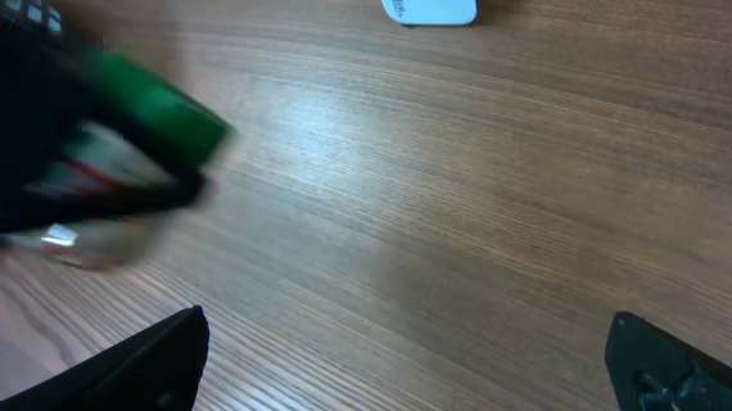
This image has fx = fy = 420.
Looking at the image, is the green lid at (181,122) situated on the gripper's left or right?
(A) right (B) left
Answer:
B
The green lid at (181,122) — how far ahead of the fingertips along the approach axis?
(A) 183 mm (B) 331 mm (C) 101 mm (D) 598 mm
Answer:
C
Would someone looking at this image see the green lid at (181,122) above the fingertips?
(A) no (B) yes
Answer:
B
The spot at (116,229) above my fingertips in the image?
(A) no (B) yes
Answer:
B
